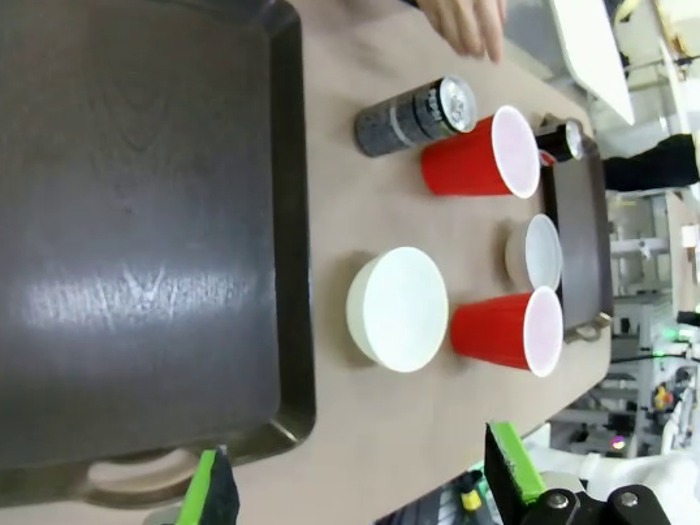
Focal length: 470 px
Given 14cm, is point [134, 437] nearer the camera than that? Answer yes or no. No.
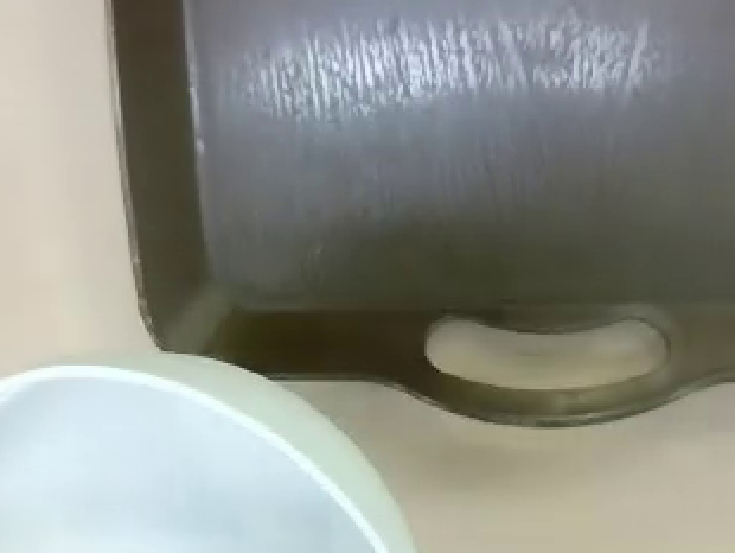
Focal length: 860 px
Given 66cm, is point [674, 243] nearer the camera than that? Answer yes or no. Yes.
